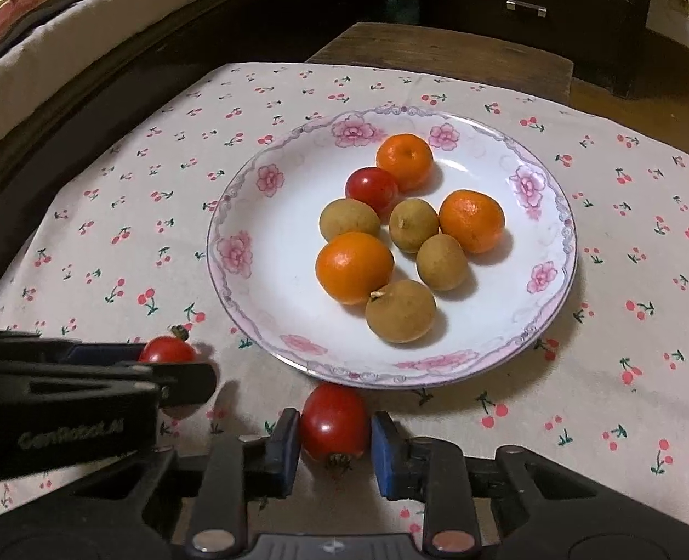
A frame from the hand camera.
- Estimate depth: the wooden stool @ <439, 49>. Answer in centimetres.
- Along the camera's viewing axis, the wooden stool @ <439, 49> is 39 cm out.
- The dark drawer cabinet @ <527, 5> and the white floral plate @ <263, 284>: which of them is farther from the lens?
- Comparing the dark drawer cabinet @ <527, 5> with the white floral plate @ <263, 284>, the object at greater depth is the dark drawer cabinet.
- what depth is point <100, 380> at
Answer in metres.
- The estimated depth of point <100, 380> from the camera is 0.10 m.
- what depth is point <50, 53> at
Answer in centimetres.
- In this image, the depth of point <50, 53> is roughly 25 cm.
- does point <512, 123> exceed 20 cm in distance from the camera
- Yes
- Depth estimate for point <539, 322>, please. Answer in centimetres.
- From the lens, point <539, 322> is about 15 cm away.
